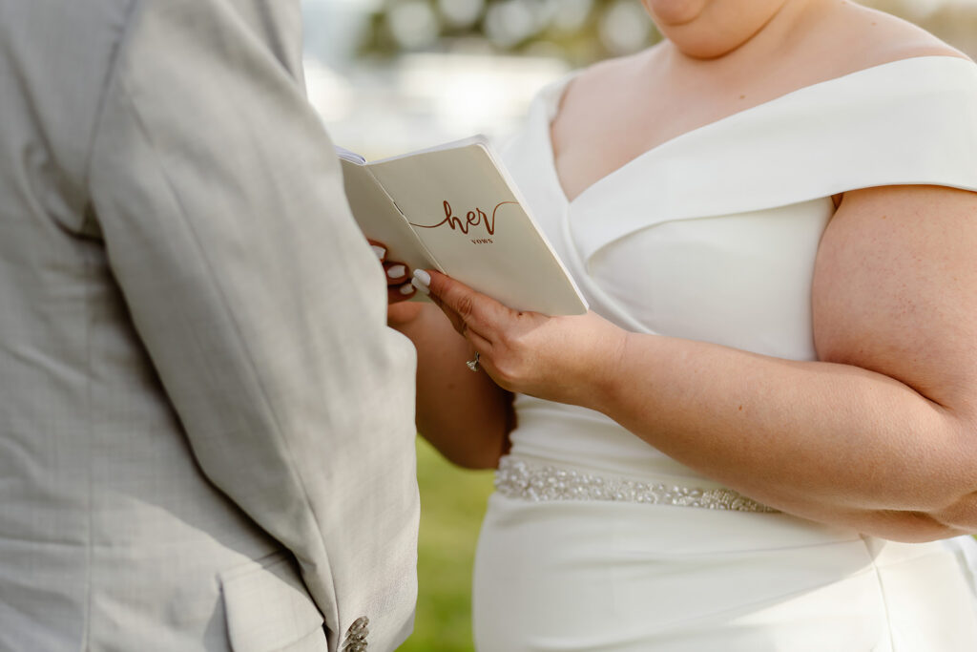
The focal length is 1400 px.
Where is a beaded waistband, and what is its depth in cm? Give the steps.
Position in the image: (609, 489)
Edges: (495, 477), (775, 511)
Apparent span = √((775 - 495)² + (511 - 477)²) = 282 px
Actual span ≈ 18.7 cm
Distance from the camera = focal length × actual span / apparent span = 1400 × 18.7 / 282 = 92.8 cm
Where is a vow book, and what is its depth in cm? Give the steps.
Position in the image: (460, 224)
Edges: (337, 148), (585, 302)
Apparent span = √((585 - 337)² + (302 - 148)²) = 292 px
Actual span ≈ 17.1 cm
Distance from the camera = focal length × actual span / apparent span = 1400 × 17.1 / 292 = 82.0 cm
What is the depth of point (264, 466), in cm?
67.8
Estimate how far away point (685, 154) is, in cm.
90.6
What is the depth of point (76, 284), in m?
0.66
